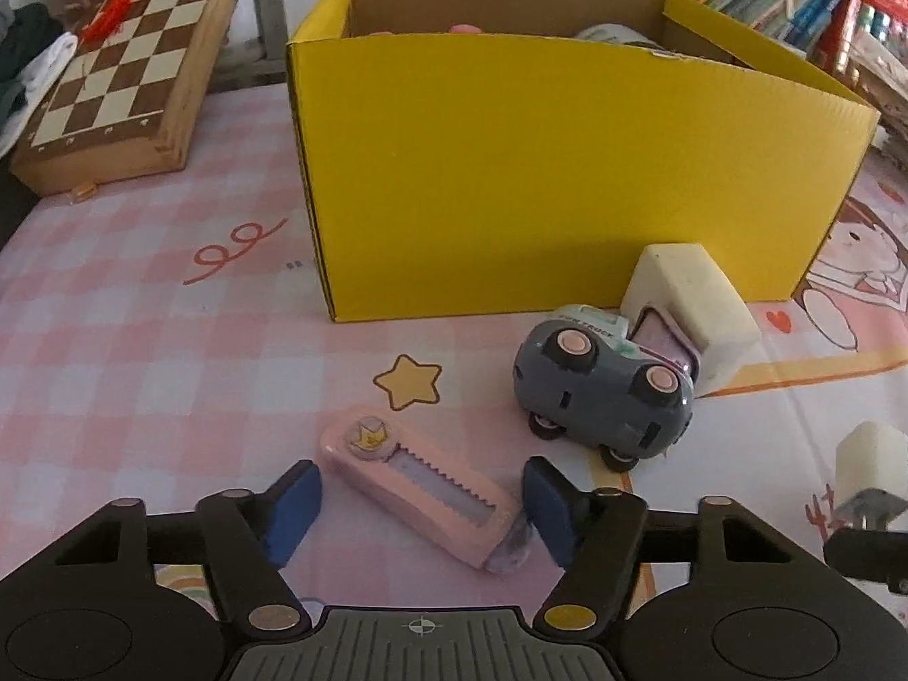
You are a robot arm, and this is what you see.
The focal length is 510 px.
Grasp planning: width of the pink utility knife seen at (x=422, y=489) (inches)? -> 1.0
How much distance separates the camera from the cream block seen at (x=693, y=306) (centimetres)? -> 16.2
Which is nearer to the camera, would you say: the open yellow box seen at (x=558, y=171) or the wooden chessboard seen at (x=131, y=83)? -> open yellow box
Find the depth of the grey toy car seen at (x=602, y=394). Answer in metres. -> 0.149
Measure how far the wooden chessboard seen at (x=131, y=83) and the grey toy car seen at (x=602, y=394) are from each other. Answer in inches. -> 14.0
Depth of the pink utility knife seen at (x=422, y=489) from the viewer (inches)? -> 5.8
